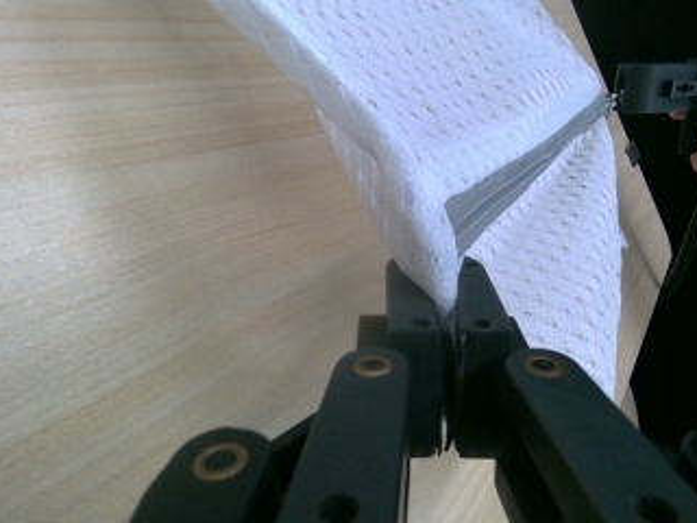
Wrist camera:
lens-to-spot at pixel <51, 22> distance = 11cm
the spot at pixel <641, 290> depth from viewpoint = 38cm
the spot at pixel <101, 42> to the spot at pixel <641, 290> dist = 42cm
